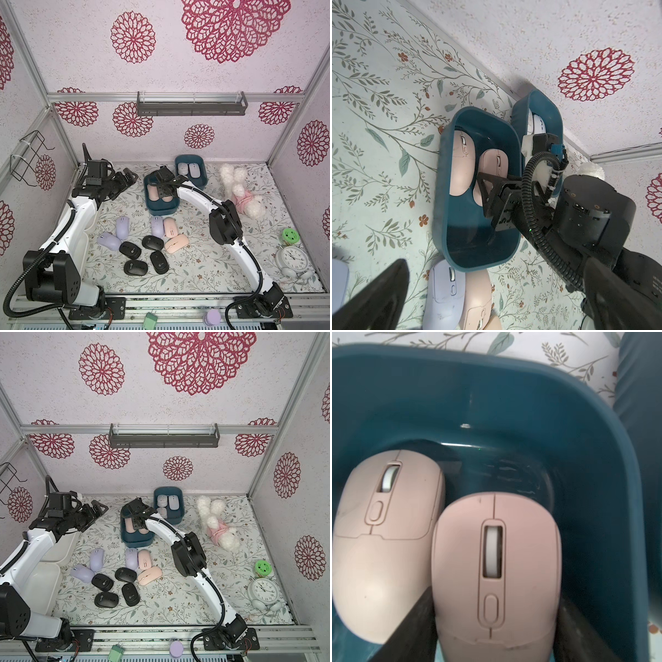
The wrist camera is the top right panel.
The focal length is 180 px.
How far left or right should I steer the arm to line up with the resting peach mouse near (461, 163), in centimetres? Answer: Roughly 6.3 centimetres to the left for the resting peach mouse near (461, 163).
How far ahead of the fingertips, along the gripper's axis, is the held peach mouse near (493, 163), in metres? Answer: 0.254 metres from the fingertips.
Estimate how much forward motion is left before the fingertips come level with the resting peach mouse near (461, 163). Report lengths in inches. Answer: It's 8.5 inches.
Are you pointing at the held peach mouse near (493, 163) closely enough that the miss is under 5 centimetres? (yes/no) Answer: no
